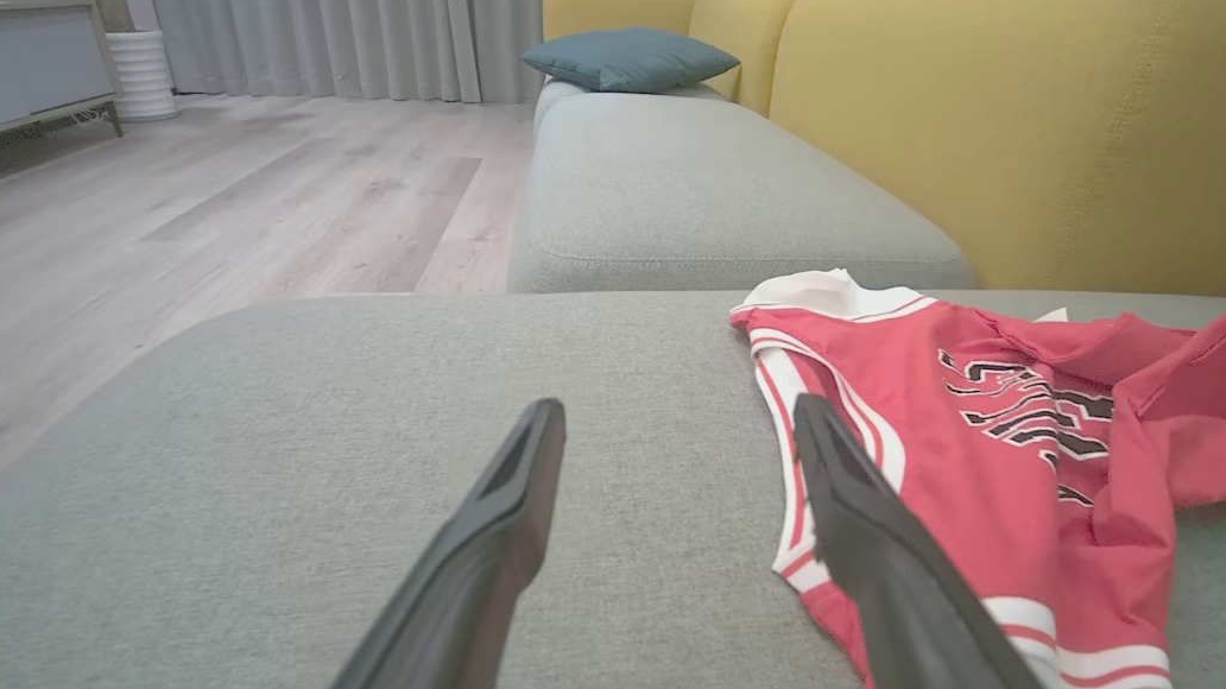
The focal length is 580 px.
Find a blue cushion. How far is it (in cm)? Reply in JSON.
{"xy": [630, 57], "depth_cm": 157.1}
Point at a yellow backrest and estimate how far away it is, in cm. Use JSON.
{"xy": [1044, 90], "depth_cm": 64.4}
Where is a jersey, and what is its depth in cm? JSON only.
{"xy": [986, 410], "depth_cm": 29.6}
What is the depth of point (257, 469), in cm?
26.2
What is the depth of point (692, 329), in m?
0.396
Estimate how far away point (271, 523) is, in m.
0.236
